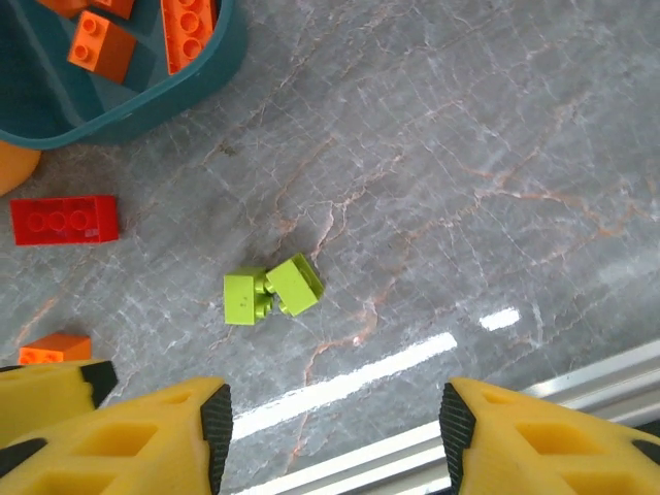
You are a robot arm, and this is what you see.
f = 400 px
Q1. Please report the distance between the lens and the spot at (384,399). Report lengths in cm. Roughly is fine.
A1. 28 centimetres.

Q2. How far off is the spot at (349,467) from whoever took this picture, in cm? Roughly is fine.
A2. 29 centimetres.

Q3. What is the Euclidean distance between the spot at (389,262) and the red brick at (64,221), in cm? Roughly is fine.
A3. 22 centimetres.

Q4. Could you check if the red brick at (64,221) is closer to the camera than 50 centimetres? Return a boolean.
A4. True

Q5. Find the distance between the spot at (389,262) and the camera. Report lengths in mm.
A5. 269 millimetres.

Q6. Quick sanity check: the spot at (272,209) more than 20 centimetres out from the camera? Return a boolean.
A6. True

